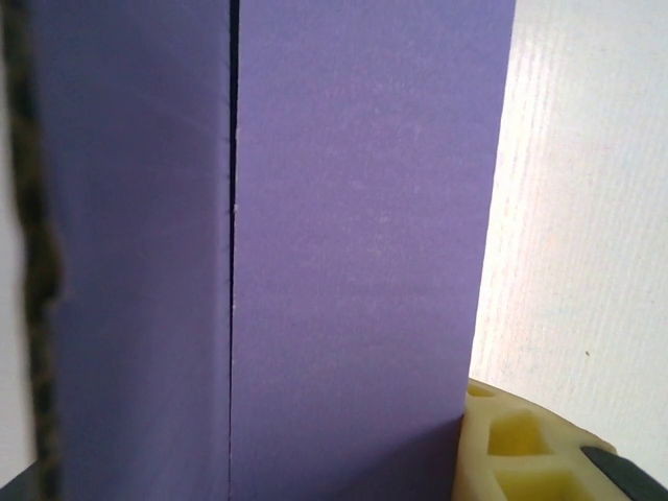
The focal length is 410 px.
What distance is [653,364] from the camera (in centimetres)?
19.3

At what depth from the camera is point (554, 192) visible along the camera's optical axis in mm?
173

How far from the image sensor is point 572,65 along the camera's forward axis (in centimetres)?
16.5

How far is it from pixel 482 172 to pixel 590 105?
144 millimetres

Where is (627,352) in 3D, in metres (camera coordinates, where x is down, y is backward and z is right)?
(0.048, -0.190, 0.140)

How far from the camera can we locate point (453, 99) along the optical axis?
0.198 feet

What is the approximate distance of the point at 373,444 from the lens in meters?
0.071

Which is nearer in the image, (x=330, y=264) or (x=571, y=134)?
(x=330, y=264)

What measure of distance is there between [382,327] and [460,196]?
0.024 m

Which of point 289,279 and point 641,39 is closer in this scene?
point 289,279

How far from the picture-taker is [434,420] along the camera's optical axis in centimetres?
7.0

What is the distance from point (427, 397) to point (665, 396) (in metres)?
0.199

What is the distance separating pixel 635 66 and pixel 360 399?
18.7cm

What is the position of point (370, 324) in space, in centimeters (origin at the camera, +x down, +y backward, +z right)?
(1.2, -6.7, 0.6)

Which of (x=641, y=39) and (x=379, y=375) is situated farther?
(x=641, y=39)

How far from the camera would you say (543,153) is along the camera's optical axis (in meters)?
0.170

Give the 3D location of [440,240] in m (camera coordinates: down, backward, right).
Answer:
(-0.002, -0.065, 0.017)

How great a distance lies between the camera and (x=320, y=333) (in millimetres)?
66

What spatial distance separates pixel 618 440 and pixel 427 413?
189 millimetres

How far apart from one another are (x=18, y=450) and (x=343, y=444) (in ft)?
0.534

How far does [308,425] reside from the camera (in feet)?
0.229
